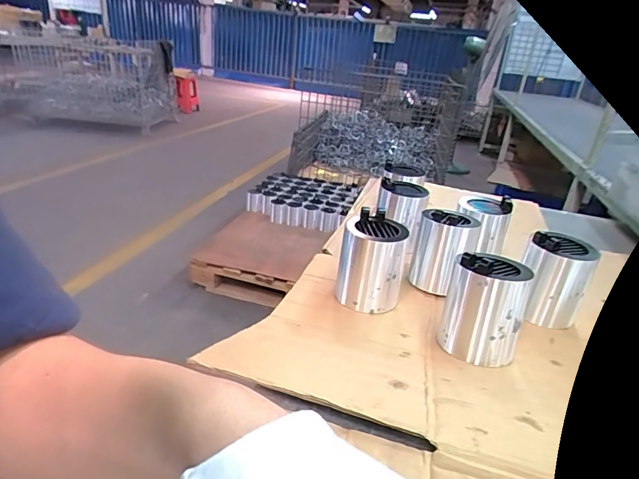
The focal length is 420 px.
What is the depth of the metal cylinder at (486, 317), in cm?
50.1
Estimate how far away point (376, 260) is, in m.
0.546
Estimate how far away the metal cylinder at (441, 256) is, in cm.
64.6
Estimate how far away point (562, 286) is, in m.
0.548
